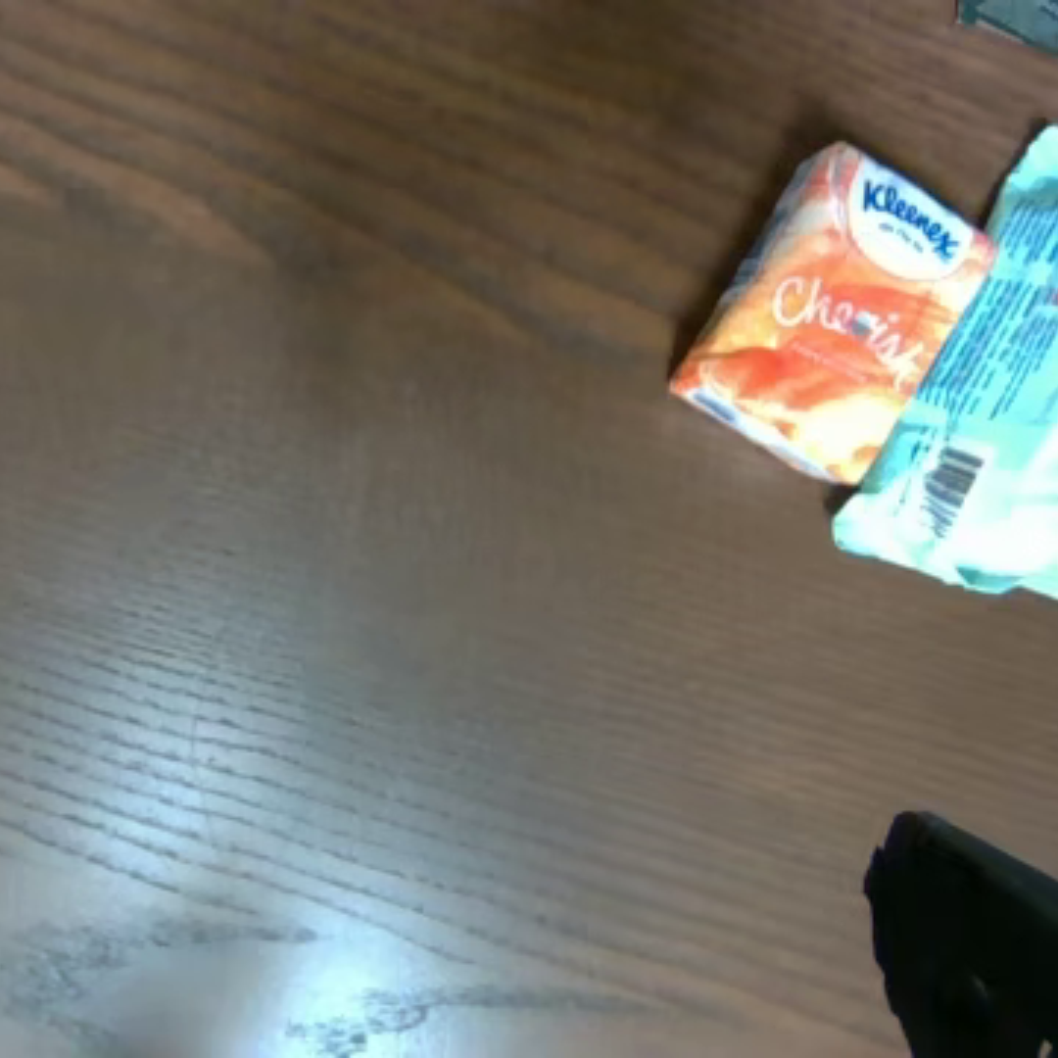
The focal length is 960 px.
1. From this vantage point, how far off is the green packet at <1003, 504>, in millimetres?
248
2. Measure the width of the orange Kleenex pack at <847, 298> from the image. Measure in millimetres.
53
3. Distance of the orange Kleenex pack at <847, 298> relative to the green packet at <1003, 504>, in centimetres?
6.9
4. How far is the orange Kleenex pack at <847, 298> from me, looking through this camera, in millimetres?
241
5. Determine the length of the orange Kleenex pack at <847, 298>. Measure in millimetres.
75
